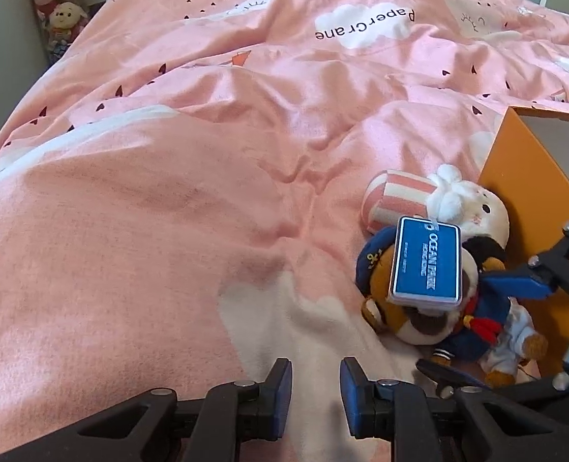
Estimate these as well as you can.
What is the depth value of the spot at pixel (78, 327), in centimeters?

roughly 10.7 cm

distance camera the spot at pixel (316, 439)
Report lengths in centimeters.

roughly 15.2 cm

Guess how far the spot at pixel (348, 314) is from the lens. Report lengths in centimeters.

roughly 20.8 cm

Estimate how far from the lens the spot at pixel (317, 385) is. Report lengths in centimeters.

roughly 17.8 cm

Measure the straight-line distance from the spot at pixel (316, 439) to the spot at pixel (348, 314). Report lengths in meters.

roughly 0.076 m

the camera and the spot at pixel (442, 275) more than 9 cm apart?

yes

